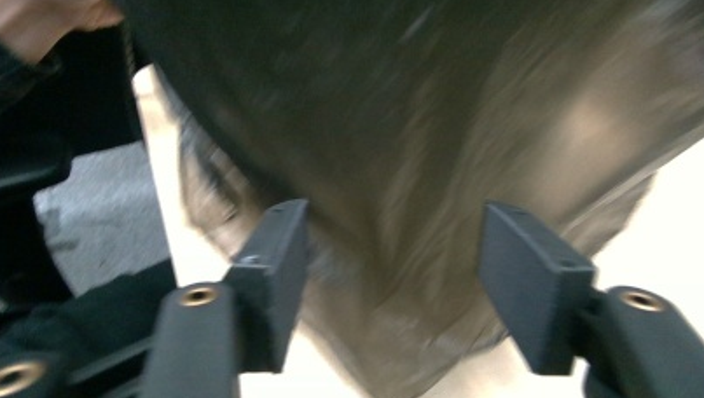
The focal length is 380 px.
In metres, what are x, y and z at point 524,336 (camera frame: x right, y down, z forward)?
(0.036, 0.029, 0.079)

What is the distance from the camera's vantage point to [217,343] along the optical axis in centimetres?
5.4

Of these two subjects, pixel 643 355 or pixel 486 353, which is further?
pixel 486 353

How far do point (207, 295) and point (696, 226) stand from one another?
31.5cm

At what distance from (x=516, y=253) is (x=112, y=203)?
155.0 cm

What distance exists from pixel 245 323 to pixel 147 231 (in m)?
1.352

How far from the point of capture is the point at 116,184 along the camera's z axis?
1424 millimetres

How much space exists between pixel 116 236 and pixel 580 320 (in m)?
1.437

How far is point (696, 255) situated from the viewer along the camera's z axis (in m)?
0.235

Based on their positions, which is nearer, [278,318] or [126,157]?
[278,318]

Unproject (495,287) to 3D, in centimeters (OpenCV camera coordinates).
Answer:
(3.5, 2.2, 9.2)

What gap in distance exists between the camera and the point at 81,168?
4.919ft

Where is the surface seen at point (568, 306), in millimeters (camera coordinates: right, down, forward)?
(40, 20, 69)

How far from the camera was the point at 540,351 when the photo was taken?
73mm

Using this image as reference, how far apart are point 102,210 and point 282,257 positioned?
152.9 cm

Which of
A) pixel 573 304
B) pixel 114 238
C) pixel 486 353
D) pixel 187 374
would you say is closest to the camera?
pixel 187 374

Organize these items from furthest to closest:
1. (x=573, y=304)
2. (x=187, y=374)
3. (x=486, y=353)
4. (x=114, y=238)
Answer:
(x=114, y=238) → (x=486, y=353) → (x=573, y=304) → (x=187, y=374)

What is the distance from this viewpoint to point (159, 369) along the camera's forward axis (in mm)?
49

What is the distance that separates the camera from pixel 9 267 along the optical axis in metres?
0.421

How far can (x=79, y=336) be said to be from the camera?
33.2cm

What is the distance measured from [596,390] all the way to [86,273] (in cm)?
139.7

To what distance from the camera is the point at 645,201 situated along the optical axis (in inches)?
10.50

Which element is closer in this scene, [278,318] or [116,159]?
[278,318]
